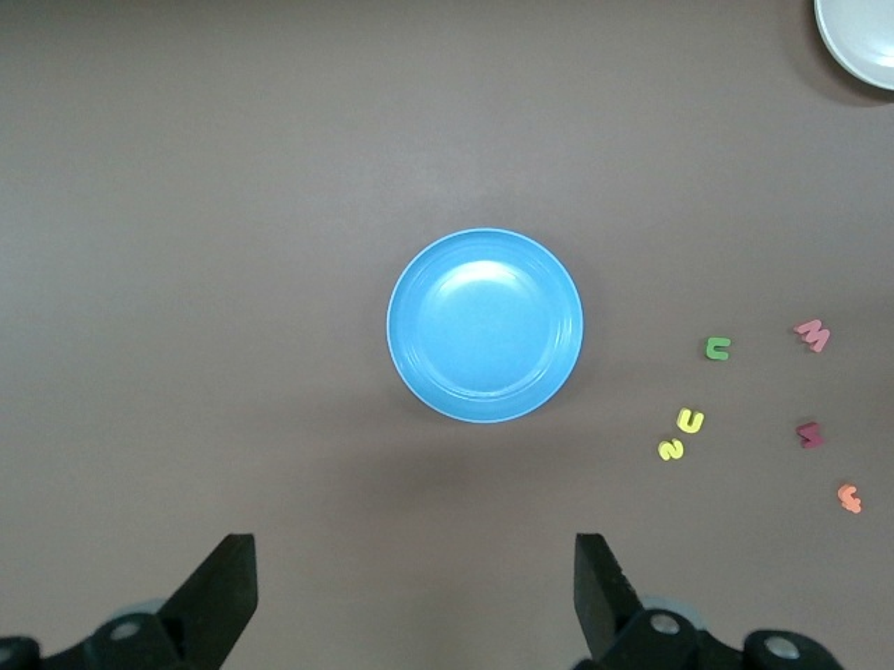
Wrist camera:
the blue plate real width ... 0.197 metres.
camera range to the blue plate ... 0.562 metres.
